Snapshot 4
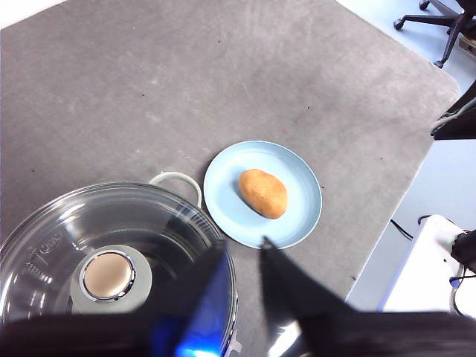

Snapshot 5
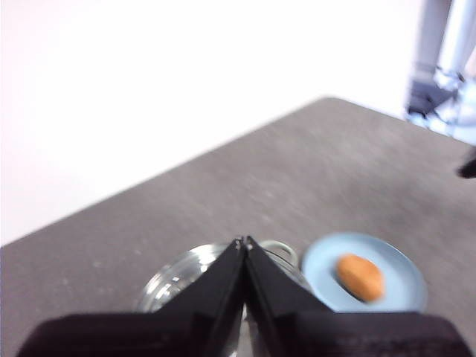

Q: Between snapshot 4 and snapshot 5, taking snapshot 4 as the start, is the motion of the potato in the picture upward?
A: no
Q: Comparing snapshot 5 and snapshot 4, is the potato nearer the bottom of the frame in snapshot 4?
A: no
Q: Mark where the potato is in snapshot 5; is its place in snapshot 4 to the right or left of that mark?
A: left
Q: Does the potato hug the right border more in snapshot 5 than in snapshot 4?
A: yes
